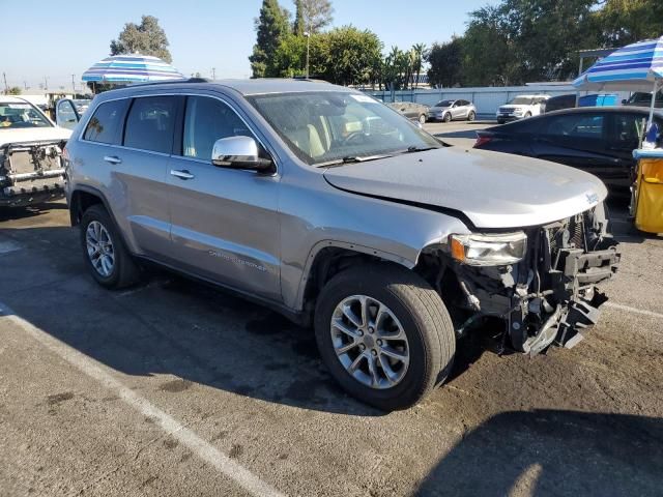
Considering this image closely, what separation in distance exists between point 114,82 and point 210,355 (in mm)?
13654

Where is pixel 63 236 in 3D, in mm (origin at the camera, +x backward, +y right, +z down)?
(-7434, -3694, -164)

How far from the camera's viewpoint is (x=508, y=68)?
50.9 metres

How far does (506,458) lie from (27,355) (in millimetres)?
3397

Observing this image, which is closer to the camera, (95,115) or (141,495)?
(141,495)

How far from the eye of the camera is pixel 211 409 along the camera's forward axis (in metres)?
3.24

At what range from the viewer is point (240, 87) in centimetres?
394

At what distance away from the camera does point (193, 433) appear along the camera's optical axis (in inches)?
119

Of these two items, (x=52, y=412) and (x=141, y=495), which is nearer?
(x=141, y=495)

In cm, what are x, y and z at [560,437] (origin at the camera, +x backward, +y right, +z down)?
(-289, 123, 102)

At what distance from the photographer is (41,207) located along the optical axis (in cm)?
938

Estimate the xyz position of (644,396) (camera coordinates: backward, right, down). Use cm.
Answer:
(-324, 189, 89)

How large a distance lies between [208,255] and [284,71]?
53492 millimetres

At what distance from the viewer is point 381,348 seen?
121 inches

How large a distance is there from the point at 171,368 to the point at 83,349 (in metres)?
0.82

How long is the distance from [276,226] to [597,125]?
6530 mm

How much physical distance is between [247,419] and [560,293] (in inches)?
75.3

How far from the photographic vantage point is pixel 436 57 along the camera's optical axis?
62781 millimetres

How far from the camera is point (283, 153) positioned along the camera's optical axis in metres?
3.46

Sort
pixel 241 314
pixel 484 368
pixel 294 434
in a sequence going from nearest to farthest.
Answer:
pixel 294 434, pixel 484 368, pixel 241 314

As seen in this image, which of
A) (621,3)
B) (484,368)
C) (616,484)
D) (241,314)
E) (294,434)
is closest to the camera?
(616,484)

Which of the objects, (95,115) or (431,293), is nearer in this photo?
(431,293)

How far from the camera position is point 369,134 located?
13.1 ft
